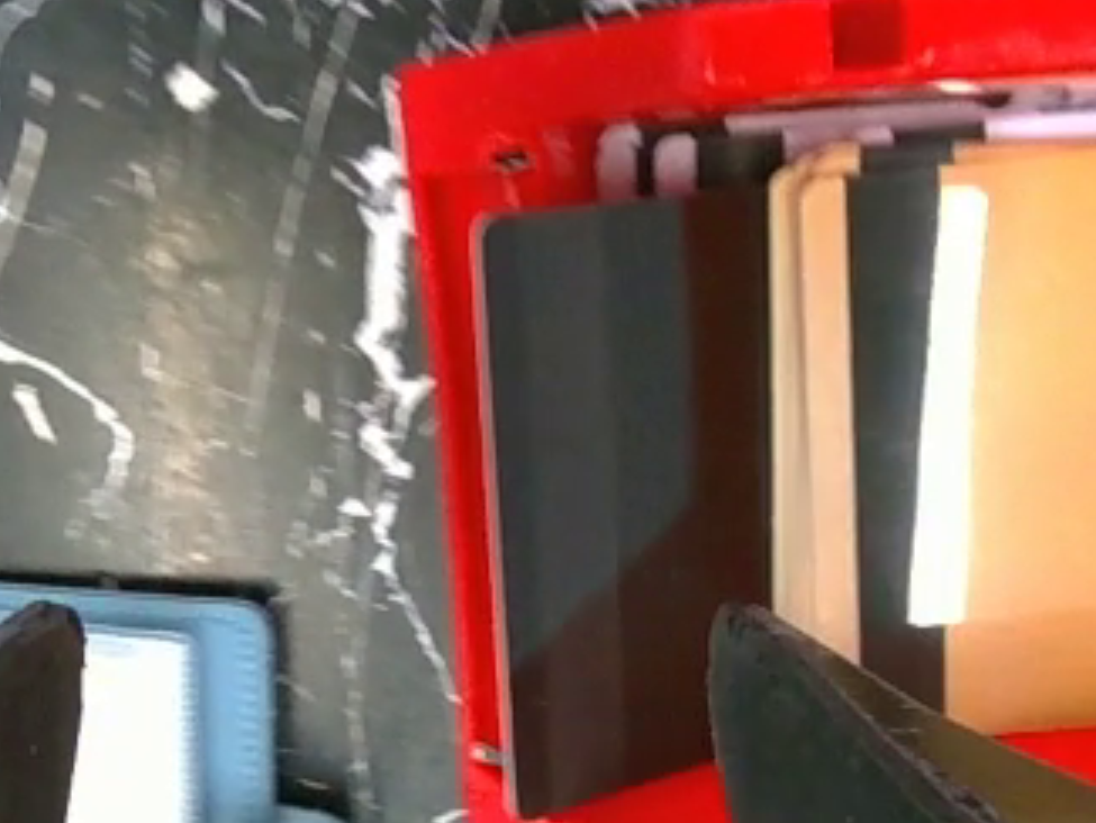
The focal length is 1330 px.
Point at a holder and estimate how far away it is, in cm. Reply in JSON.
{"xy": [153, 801], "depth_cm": 24.3}
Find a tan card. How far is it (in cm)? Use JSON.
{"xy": [1026, 430], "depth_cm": 18.8}
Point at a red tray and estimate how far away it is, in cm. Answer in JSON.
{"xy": [450, 332], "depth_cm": 18.8}
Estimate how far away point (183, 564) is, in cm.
24.2
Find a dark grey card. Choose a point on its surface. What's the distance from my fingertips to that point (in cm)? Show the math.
Where the fingertips would meet: pixel (398, 649), depth ≈ 14.9 cm
Dark grey card: pixel (625, 497), depth ≈ 18.4 cm
Ahead = object depth - fingertip depth = 18.4 - 14.9 = 3.5 cm
Right of the fingertips ≈ 3.1 cm
Down from the fingertips ≈ -1.6 cm
Distance = √(ahead² + right² + down²) = √(3.5² + 3.1² + (-1.6)²) = 4.9 cm
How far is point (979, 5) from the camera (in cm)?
12.8
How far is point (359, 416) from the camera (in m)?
0.229
